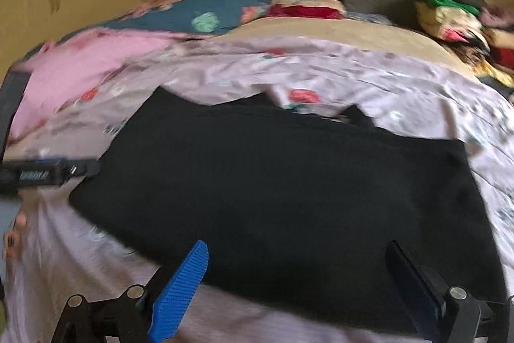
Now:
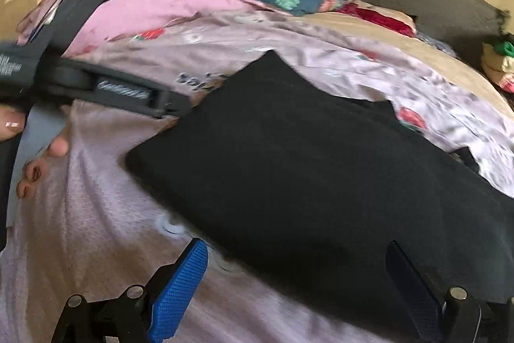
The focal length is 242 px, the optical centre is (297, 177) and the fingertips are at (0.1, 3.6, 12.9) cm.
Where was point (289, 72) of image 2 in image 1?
[174, 99]
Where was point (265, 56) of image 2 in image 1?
[155, 92]
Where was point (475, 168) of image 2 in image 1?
[366, 122]
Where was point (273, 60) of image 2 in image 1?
[160, 93]
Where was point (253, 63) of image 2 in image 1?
[145, 102]
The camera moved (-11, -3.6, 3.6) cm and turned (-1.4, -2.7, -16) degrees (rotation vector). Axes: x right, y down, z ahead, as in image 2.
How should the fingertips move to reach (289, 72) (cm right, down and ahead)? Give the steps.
Match in image 1: (174, 99)
Lens distortion: too large to triangulate
Estimated depth ≈ 26.0 cm
Right of the camera ≈ -0.9 cm
Down from the camera ≈ -12.0 cm
From the fingertips = (right, down, depth) - fingertips = (-0.9, -12.0, 26.0) - (0.1, 3.6, 12.9) = (-1.0, -15.6, 13.1) cm
Between the fingers? no
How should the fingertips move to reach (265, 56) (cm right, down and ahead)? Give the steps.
Match in image 1: (155, 92)
Lens distortion: too large to triangulate
Estimated depth ≈ 25.7 cm
Right of the camera ≈ -3.7 cm
Down from the camera ≈ -14.2 cm
From the fingertips = (right, down, depth) - fingertips = (-3.7, -14.2, 25.7) - (0.1, 3.6, 12.9) = (-3.8, -17.8, 12.8) cm
Between the fingers? no
